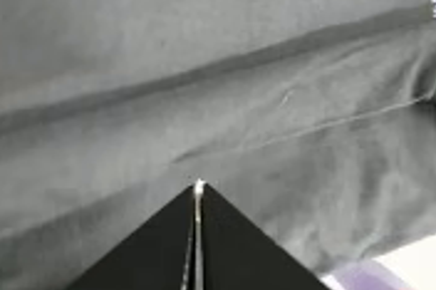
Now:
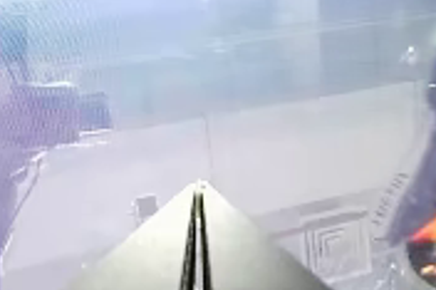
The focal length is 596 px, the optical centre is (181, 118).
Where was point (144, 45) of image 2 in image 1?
out of view
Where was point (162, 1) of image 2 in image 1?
out of view
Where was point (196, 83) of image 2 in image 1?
out of view
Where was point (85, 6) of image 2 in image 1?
out of view
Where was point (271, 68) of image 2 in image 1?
out of view
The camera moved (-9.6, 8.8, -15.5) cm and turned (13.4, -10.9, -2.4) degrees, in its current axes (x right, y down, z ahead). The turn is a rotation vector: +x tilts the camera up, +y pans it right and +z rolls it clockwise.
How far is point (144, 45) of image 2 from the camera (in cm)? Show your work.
In image 1: out of view, so can't triangulate
Depth ~ 30.2 cm
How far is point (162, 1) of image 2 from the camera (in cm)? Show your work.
In image 1: out of view, so can't triangulate
Depth ~ 30.1 cm
